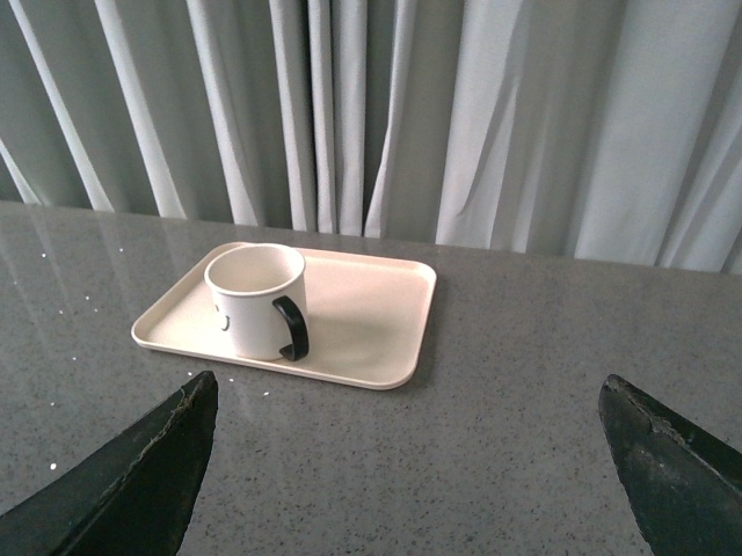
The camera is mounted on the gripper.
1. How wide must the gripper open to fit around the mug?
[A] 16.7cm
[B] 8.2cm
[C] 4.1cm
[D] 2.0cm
B
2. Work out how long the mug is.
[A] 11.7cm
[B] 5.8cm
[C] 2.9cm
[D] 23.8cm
A
